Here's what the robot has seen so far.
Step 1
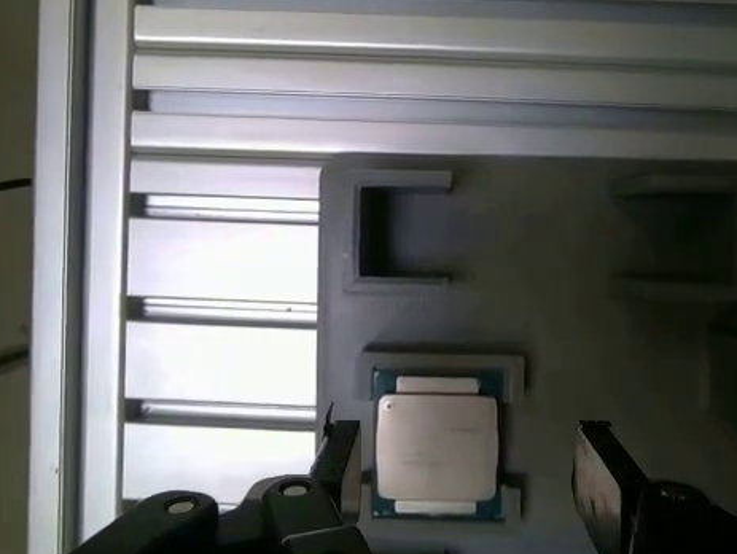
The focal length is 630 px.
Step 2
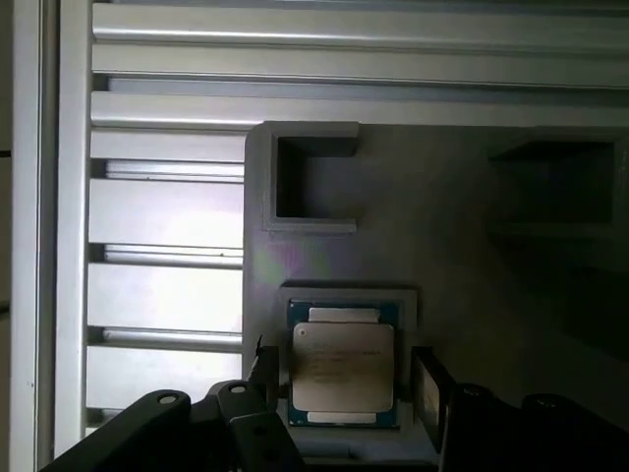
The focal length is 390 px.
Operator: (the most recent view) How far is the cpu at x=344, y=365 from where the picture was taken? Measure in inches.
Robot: From where the picture was taken, the cpu at x=344, y=365 is about 6.3 inches away.
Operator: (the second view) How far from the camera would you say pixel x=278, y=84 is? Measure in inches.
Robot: In camera coordinates, pixel x=278, y=84 has a depth of 7.0 inches.
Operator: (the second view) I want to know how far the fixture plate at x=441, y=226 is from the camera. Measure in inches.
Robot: The depth of the fixture plate at x=441, y=226 is 6.7 inches.
